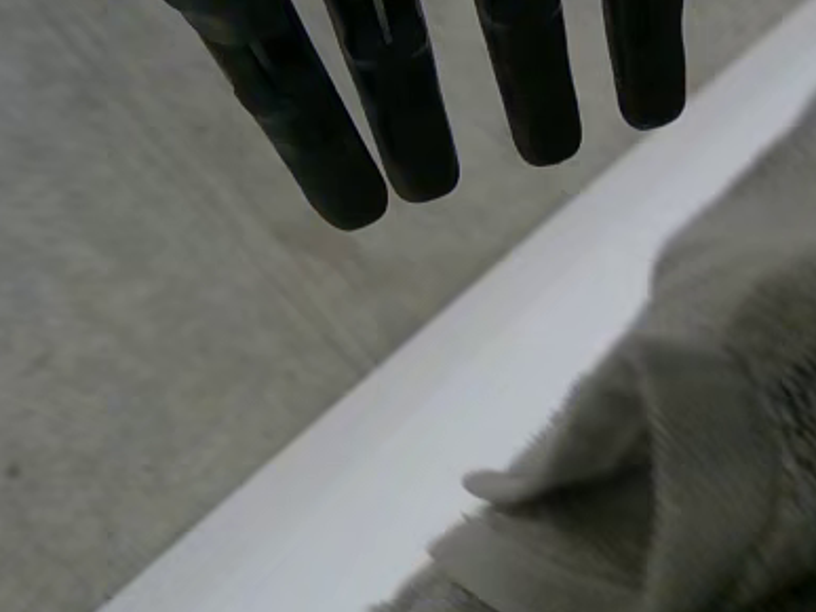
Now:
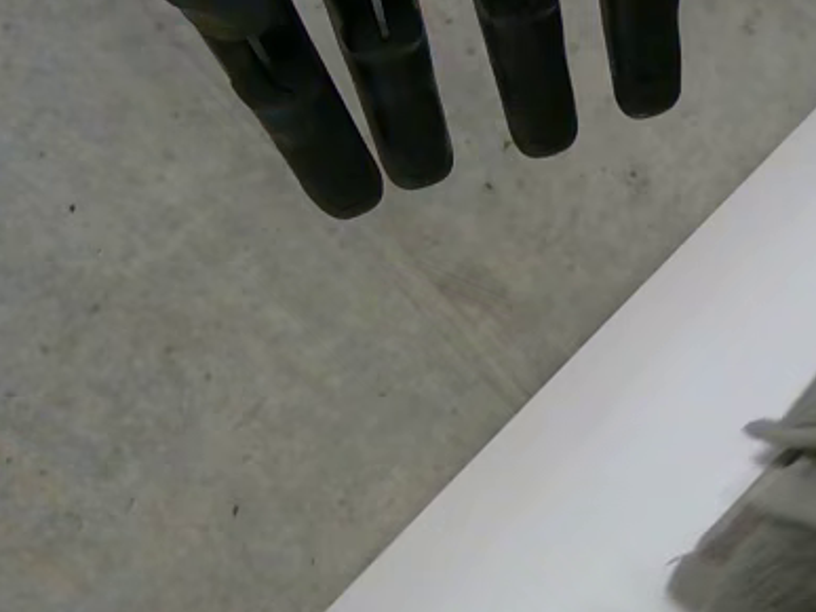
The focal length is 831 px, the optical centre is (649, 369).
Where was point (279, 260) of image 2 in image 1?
[84, 190]
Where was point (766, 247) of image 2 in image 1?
[637, 216]
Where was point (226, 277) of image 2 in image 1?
[15, 203]
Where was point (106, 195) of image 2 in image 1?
out of view
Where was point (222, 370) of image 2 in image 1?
[4, 310]
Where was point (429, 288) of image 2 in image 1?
[266, 236]
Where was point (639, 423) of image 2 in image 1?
[477, 390]
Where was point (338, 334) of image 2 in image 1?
[154, 279]
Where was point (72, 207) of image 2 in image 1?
out of view
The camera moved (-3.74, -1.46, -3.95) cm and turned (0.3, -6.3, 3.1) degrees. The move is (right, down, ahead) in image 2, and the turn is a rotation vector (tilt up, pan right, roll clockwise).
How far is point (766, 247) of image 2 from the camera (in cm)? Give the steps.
Same point in image 1: (637, 216)
Lens distortion: small
Without the rotation = (637, 216) rotated by (-0.3, 6.3, -3.1) degrees = (720, 218)
Disparity in x = 720 - 766 = -46 px
Pixels from centre = 720 - 649 = 71 px
Depth = (focal length * move right - pixels from centre * move ahead) / disparity = (831 * (-3.74) - 71 * (-3.95)) / (-46) = (-3107.94 - (-280.45)) / (-46) = -2827.49 / (-46) = 61.5 cm
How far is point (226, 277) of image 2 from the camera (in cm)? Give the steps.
Same point in image 1: (15, 203)
Lens distortion: too large to triangulate
Depth ≈ 58.4 cm
